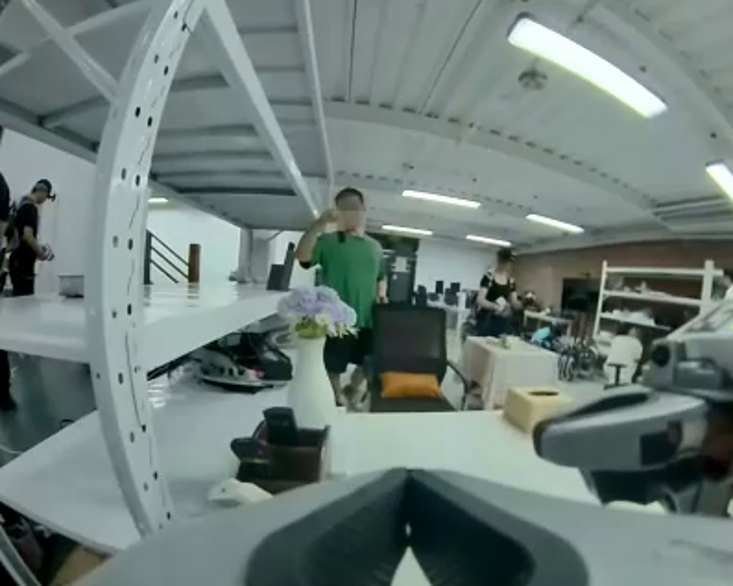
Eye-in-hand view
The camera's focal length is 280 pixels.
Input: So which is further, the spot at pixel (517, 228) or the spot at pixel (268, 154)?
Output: The spot at pixel (517, 228)
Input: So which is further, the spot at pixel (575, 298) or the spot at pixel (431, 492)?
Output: The spot at pixel (575, 298)
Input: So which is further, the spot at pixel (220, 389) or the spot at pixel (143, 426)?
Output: The spot at pixel (220, 389)
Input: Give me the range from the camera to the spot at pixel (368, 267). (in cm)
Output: 178.2 cm
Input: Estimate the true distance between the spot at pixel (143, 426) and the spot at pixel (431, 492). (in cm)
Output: 30.2 cm
